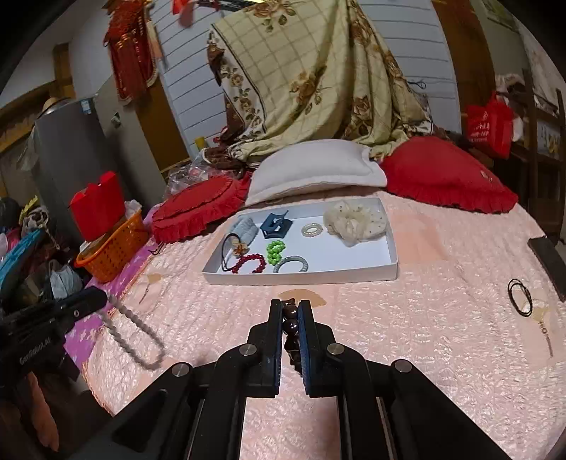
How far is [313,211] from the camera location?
481 mm

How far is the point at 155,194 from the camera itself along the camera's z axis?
5.182 feet

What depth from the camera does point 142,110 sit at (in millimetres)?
1083

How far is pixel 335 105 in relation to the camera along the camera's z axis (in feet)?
2.534

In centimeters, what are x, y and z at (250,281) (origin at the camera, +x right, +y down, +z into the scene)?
(-5.7, 5.0, 36.1)

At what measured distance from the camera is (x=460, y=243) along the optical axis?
297 mm

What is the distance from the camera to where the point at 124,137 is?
126.9 cm

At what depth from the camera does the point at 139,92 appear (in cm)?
93.7

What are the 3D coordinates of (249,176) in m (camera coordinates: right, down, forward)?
(-0.104, -0.220, 0.609)

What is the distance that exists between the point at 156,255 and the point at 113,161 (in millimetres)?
1261

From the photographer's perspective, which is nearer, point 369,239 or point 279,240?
point 369,239

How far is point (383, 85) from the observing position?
0.710 m

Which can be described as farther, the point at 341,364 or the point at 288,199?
the point at 288,199

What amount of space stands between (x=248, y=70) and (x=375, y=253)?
110.0 cm

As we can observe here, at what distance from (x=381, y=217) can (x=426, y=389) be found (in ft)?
1.212

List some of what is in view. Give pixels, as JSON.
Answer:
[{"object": "red bead bracelet", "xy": [251, 263]}, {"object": "thin black hair tie", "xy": [519, 295]}, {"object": "tray", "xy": [389, 262]}]

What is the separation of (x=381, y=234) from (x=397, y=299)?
0.147 m

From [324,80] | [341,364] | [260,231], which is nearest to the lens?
[341,364]
